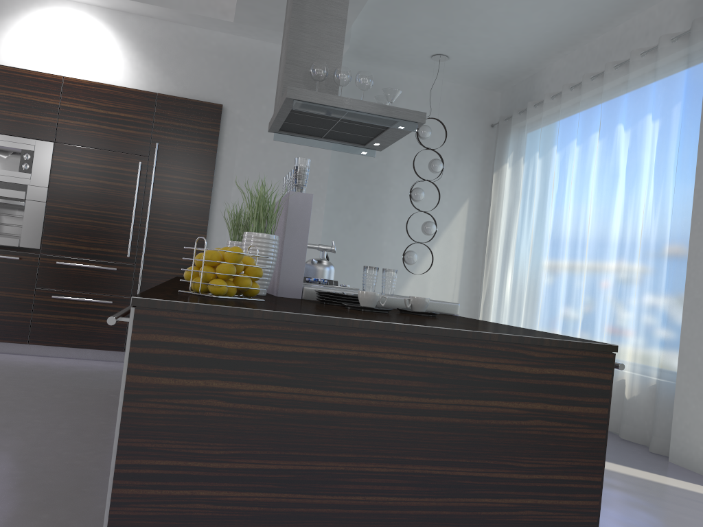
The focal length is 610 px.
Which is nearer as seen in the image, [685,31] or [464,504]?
[464,504]

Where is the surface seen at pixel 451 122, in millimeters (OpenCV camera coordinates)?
(1204, -1701, 7339)

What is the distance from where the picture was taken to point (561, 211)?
229 inches

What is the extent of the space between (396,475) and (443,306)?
1.28 metres

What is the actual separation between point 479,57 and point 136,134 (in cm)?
360

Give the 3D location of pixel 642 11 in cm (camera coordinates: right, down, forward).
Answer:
(244, -212, 512)

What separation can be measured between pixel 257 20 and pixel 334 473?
16.0 feet

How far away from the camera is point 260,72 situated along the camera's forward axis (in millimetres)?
5915

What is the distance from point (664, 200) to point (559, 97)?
6.60 feet

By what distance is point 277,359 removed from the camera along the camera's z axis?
145cm

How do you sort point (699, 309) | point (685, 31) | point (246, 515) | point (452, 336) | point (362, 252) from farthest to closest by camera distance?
point (362, 252) → point (685, 31) → point (699, 309) → point (452, 336) → point (246, 515)

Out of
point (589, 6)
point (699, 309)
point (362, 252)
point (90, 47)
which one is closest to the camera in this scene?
point (699, 309)

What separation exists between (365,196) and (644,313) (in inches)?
135

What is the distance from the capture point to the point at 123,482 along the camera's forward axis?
1.36 meters

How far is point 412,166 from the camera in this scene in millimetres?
7209

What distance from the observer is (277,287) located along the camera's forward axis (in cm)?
257

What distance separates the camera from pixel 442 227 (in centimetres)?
730

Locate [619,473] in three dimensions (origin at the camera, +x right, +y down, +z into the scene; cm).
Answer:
(161, 126, 365)

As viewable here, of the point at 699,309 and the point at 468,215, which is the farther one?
the point at 468,215

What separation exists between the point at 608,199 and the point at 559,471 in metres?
4.04

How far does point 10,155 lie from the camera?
5551 mm

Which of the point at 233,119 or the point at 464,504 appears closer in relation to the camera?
the point at 464,504

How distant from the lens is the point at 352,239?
7021mm
